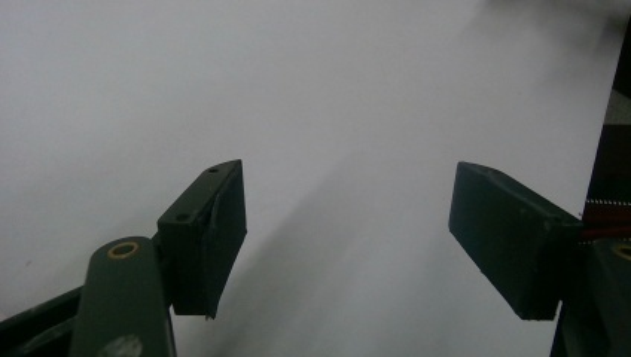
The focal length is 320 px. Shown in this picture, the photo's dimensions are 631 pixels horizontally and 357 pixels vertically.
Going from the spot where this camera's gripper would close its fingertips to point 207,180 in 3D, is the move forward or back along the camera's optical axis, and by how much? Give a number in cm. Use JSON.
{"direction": "back", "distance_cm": 2.5}

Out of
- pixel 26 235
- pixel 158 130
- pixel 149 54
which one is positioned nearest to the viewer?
pixel 26 235

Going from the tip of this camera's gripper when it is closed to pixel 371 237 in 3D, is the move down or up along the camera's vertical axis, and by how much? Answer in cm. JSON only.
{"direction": "down", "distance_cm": 2.5}

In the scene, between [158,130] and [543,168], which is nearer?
[158,130]

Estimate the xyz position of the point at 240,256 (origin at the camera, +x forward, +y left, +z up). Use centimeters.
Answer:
(13.2, 3.1, -3.2)

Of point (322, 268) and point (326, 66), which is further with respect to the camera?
point (326, 66)

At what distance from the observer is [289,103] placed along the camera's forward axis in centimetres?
17.7

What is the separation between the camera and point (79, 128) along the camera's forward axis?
0.147m

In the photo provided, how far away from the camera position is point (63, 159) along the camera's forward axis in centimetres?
13.8

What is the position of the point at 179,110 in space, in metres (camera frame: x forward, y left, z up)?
(0.161, 0.068, 0.034)

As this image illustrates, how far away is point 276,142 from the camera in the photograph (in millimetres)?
163

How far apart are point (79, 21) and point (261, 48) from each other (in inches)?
3.93

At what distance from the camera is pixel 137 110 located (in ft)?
0.514

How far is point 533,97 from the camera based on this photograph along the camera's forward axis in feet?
0.717

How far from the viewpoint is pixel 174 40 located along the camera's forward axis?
0.183 meters

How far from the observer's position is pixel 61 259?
0.120 m

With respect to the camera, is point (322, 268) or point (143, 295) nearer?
point (143, 295)

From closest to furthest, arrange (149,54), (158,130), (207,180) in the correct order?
(207,180)
(158,130)
(149,54)

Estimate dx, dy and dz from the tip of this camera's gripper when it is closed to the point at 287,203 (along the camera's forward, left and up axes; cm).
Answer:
(3.6, 2.3, -0.9)

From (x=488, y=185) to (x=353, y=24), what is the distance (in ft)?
0.575

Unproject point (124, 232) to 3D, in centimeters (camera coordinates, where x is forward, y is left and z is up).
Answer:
(12.8, 7.6, -2.2)

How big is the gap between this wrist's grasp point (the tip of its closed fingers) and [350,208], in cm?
4.3

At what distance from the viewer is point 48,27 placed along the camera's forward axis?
0.172 m

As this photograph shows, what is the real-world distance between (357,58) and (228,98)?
0.088m

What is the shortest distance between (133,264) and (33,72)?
155mm

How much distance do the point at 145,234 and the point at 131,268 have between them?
0.076 meters
